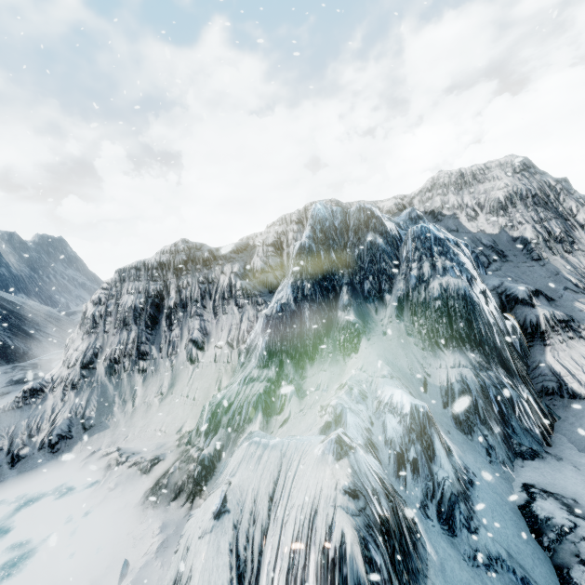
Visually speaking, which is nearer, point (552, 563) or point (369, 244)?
point (552, 563)

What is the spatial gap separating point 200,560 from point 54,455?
641cm

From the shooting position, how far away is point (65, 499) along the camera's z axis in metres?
5.92

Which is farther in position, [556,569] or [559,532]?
[559,532]

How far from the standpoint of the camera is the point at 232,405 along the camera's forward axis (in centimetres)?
623

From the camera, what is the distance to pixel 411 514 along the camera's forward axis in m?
3.23

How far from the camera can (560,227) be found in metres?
8.53

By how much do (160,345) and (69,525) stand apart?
5.12m

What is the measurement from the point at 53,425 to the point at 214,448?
537 centimetres

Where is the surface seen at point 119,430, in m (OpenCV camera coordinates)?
(-4.53, 3.60, 7.75)

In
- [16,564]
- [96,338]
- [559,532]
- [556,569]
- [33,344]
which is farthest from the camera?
[33,344]

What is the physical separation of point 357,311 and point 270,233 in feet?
24.1

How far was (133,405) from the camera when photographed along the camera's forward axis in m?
8.42

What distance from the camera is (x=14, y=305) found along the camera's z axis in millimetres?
28353

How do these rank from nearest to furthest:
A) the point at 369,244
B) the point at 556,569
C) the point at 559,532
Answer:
the point at 556,569
the point at 559,532
the point at 369,244

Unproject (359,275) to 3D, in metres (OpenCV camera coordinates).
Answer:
(1.82, -0.45, 8.10)

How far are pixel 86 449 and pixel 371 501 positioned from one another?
7.55 m

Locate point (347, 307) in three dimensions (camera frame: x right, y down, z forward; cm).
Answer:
(134, 36, 725)

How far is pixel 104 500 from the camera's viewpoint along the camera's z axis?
5.52 m

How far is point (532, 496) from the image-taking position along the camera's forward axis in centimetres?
362

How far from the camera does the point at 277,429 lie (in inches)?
215

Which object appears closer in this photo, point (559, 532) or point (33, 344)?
point (559, 532)

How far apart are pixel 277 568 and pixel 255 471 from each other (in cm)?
100
